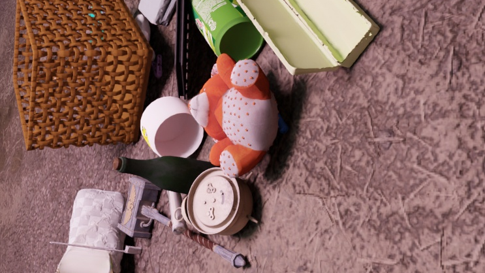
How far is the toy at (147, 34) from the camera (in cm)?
122.3
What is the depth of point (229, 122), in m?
0.81
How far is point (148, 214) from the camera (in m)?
0.93
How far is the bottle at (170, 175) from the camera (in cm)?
89.6
